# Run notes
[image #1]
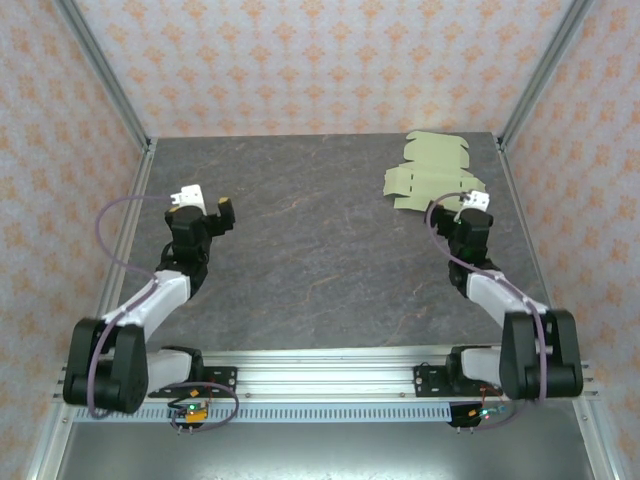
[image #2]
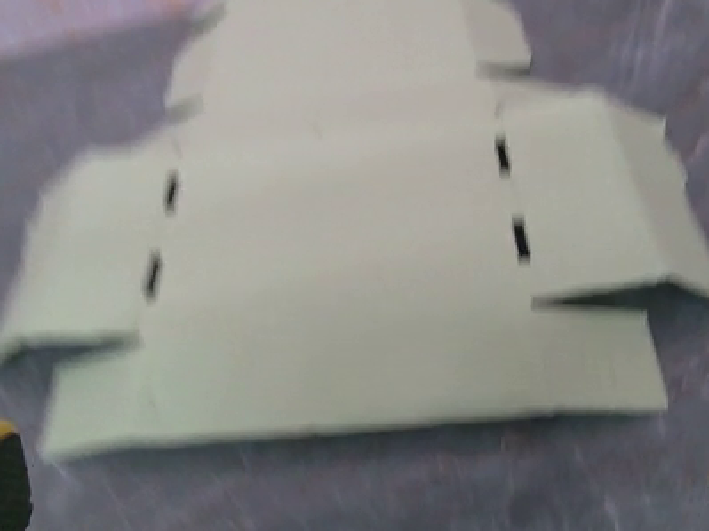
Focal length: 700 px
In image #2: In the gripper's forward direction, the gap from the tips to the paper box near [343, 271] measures 15.9 cm.
